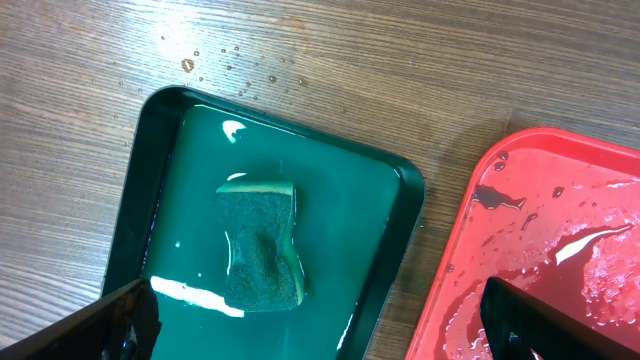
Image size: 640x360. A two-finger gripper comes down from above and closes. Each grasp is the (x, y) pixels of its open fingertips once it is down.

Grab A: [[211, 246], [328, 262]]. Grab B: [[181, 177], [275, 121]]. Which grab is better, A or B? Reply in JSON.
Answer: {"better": "A", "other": "misses"}

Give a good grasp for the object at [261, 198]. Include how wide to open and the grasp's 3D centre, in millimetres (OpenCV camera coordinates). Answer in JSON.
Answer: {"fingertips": [[222, 240], [306, 241]], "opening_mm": 64, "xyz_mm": [-44, 45, 245]}

